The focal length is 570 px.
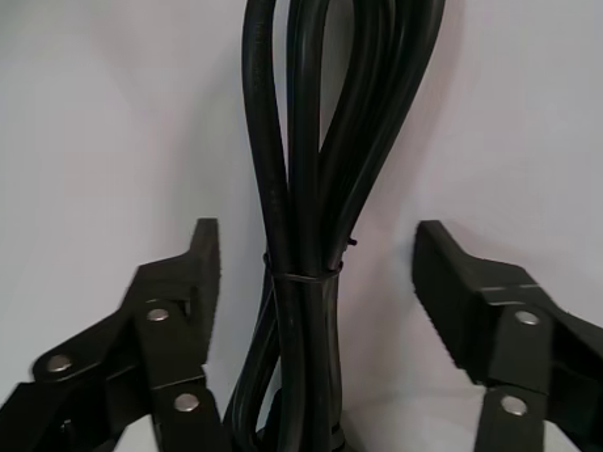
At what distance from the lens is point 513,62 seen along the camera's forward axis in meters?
0.160

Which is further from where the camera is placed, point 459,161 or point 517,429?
point 459,161

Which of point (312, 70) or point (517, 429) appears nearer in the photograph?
point (517, 429)

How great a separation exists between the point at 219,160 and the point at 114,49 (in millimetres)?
58

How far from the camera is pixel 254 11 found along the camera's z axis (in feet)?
0.471

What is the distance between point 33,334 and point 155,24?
0.497 feet

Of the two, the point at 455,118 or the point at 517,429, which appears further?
the point at 455,118

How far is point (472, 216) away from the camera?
0.173 meters

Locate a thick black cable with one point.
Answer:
(346,71)

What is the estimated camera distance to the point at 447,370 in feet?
0.612

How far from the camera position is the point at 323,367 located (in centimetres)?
16.0

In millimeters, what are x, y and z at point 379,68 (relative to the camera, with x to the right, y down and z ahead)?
(21, -43, 156)

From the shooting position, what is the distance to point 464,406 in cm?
18.7

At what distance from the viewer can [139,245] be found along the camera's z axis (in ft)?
0.729

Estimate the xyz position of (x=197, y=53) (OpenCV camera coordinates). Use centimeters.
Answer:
(-3.6, -6.0, 19.5)

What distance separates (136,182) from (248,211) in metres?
0.048

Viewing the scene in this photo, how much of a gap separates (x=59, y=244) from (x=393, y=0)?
168mm

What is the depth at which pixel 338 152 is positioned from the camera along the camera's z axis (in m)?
0.161
